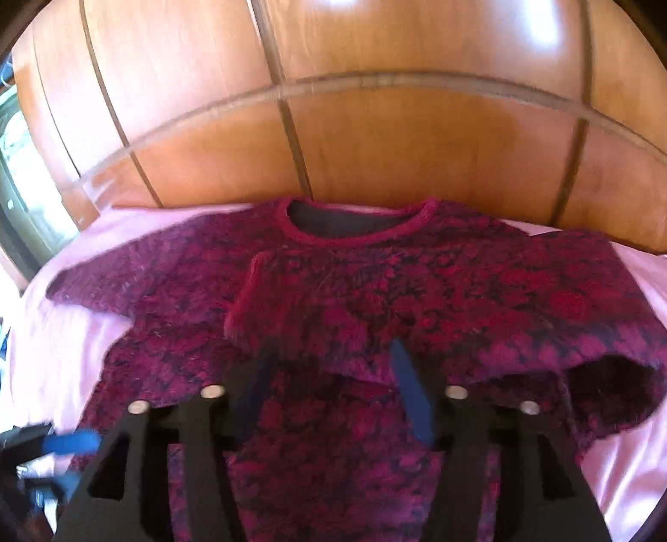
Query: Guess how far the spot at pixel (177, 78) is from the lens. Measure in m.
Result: Looks like 0.233 m.
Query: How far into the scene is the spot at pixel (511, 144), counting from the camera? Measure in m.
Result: I'd say 0.215 m.
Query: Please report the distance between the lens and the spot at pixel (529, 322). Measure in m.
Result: 0.125 m.
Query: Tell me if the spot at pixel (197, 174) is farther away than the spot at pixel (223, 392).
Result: yep
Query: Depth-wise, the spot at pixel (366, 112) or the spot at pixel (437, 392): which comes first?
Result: It looks like the spot at pixel (437, 392) is nearer.
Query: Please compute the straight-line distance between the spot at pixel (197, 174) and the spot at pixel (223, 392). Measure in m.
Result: Just about 0.387 m.
